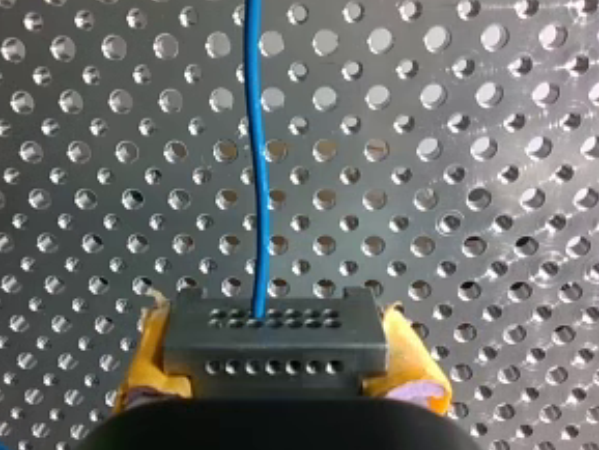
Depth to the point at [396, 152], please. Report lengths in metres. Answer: 0.247 metres
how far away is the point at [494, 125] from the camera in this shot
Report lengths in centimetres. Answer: 24.2 centimetres
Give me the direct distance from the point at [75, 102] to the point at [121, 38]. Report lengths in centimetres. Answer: 3.2 centimetres
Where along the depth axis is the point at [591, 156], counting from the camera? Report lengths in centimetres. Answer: 24.5 centimetres
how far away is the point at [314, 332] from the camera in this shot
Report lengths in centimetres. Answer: 13.1 centimetres
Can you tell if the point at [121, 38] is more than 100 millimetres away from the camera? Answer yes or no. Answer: yes
